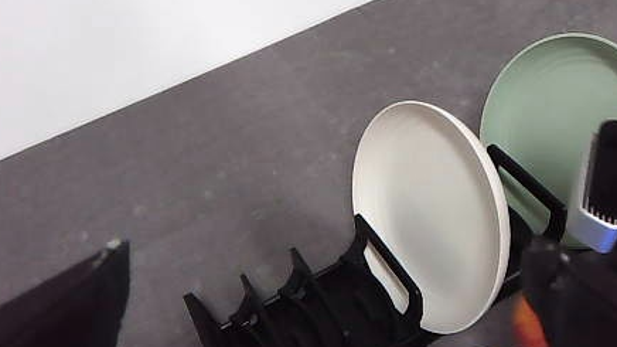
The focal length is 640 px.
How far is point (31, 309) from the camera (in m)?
0.10
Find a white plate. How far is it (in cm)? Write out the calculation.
Pixel: (426, 184)
Edge pixels: (380, 113), (491, 302)
Span in pixels = √((491 − 380)² + (302 − 113)²) = 219 px
Actual span ≈ 19.3 cm
Distance from the camera = focal length × actual span ÷ span in pixels = 640 × 19.3 ÷ 219 = 56.4 cm
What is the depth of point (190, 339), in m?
0.61
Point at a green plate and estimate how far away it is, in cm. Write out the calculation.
Pixel: (568, 82)
Edge pixels: (518, 160), (601, 39)
Span in pixels = √((601 − 518)² + (160 − 39)²) = 147 px
Actual span ≈ 14.0 cm
Distance from the camera = focal length × actual span ÷ span in pixels = 640 × 14.0 ÷ 147 = 61.0 cm
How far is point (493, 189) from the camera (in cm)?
48.0
